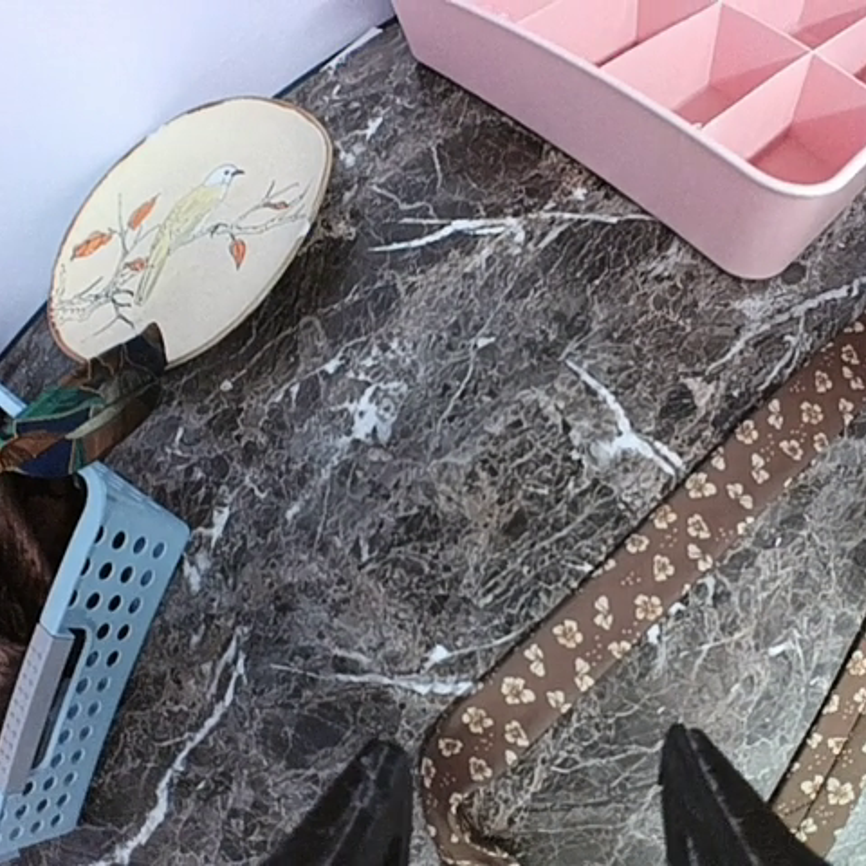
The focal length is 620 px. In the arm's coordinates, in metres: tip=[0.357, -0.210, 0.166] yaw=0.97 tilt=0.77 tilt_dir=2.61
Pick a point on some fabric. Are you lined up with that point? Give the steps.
Fabric: at (587, 635)
Spot straight below the gripper: (559, 699)
Error right in the image ≈ 0.012 m
Error up in the image ≈ 0.027 m
Image right, in the arm's axes = (cos(yaw), sin(yaw)) = (cos(0.97), sin(0.97)) = (0.565, 0.825)
Image up, in the arm's axes = (-sin(yaw), cos(yaw)) = (-0.825, 0.565)
Move = error right * image right + error up * image up = 0.012 * (0.565, 0.825) + 0.027 * (-0.825, 0.565) = (-0.015, 0.025) m
Goal = tip + move = (0.357, -0.210) + (-0.015, 0.025) = (0.342, -0.185) m
Distance to move = sqrt((-0.015)^2 + 0.025^2) = 0.029 m
Lined up (within 0.02 m)? 0.029 >= 0.02, so no
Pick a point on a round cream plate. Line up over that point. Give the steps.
Round cream plate: at (199, 221)
Spot straight below the gripper: (559, 699)
Error right in the image ≈ -0.205 m
Error up in the image ≈ 0.253 m
Image right, in the arm's axes = (cos(yaw), sin(yaw)) = (cos(0.97), sin(0.97)) = (0.565, 0.825)
Image up, in the arm's axes = (-sin(yaw), cos(yaw)) = (-0.825, 0.565)
Move = error right * image right + error up * image up = -0.205 * (0.565, 0.825) + 0.253 * (-0.825, 0.565) = (-0.325, -0.026) m
Goal = tip + move = (0.357, -0.210) + (-0.325, -0.026) = (0.032, -0.236) m
Distance to move = sqrt((-0.325)^2 + (-0.026)^2) = 0.326 m
Lined up before the move (within 0.02 m)? 0.326 >= 0.02, so no
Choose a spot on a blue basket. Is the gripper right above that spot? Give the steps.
Blue basket: at (127, 545)
Spot straight below the gripper: (559, 699)
Error right in the image ≈ -0.178 m
Error up in the image ≈ 0.054 m
Image right, in the arm's axes = (cos(yaw), sin(yaw)) = (cos(0.97), sin(0.97)) = (0.565, 0.825)
Image up, in the arm's axes = (-sin(yaw), cos(yaw)) = (-0.825, 0.565)
Move = error right * image right + error up * image up = -0.178 * (0.565, 0.825) + 0.054 * (-0.825, 0.565) = (-0.145, -0.116) m
Goal = tip + move = (0.357, -0.210) + (-0.145, -0.116) = (0.212, -0.326) m
Distance to move = sqrt((-0.145)^2 + (-0.116)^2) = 0.186 m
Lined up (within 0.02 m)? 0.186 >= 0.02, so no
